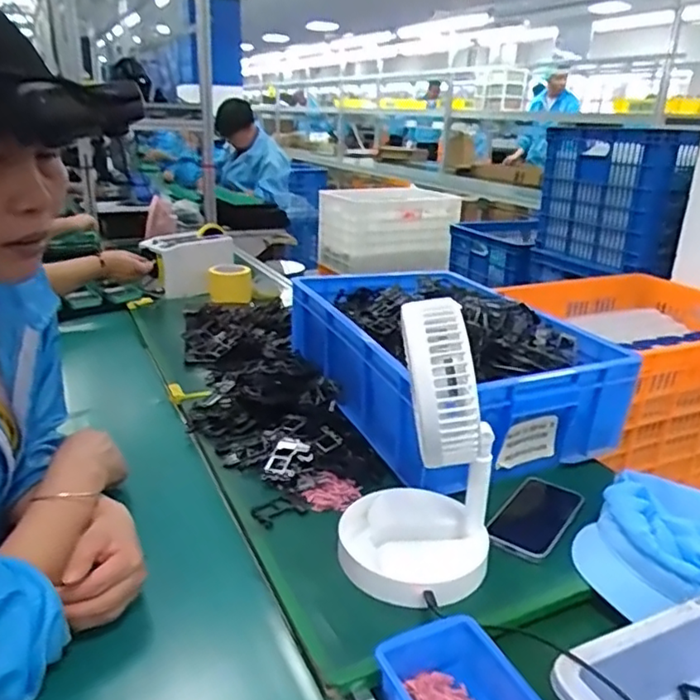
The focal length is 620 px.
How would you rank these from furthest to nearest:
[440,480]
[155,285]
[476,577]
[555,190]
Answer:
[555,190] → [155,285] → [440,480] → [476,577]

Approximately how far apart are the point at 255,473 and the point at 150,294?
83.7 centimetres

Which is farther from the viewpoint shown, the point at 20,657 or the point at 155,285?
the point at 155,285

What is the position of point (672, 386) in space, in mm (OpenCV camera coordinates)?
(626, 71, 1200)

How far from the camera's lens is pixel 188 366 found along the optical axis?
1164mm

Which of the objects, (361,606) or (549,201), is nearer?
(361,606)

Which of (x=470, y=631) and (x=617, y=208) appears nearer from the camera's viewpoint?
(x=470, y=631)

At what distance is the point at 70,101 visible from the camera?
1.325ft

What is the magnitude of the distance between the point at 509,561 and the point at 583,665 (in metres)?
0.20

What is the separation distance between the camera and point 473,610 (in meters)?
0.61

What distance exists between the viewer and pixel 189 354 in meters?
1.16

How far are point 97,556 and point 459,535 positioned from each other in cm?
36.9

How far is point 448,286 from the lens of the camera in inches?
39.63

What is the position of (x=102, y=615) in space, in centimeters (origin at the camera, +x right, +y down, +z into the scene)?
(-22.4, 24.0, 55.9)

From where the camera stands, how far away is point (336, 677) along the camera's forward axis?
53.0cm

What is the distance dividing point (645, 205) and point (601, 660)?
4.555 ft

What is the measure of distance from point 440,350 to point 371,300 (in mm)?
607

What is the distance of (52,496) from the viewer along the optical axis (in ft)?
2.02

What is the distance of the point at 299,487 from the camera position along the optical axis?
0.78m

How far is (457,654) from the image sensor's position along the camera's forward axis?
54.8cm

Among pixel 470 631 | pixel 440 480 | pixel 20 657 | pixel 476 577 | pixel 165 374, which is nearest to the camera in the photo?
pixel 20 657

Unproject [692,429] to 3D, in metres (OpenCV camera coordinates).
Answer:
(0.710, 0.166, 1.283)

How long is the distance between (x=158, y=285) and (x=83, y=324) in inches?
8.63
